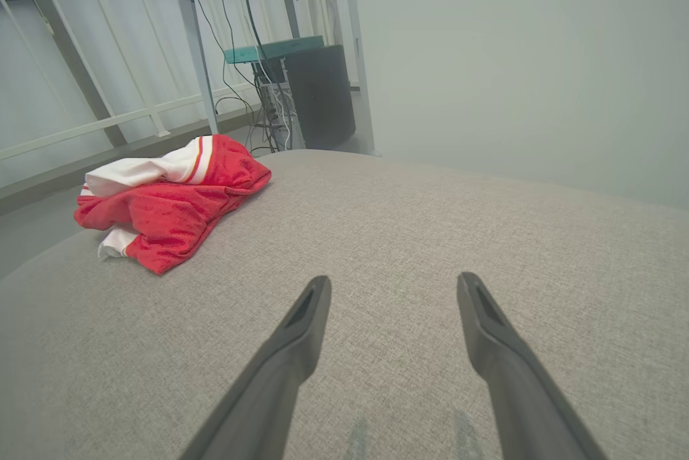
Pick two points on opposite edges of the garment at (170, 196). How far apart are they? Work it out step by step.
Physical size ≈ 10.2 cm
Edge pixels: (133, 158), (207, 235)
Size in pixels = sqrt((207 - 133)^2 + (235 - 158)^2) = 107 px
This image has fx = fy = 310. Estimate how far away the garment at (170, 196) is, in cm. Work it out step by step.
Distance = focal length * physical size / size in pixels = 310 * 10.2 / 107 = 29.6 cm
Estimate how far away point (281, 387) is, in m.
0.068
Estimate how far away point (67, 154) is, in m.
1.411
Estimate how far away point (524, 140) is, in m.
0.589
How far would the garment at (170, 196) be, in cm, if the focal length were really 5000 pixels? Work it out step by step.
Distance = focal length * physical size / size in pixels = 5000 * 10.2 / 107 = 476.6 cm
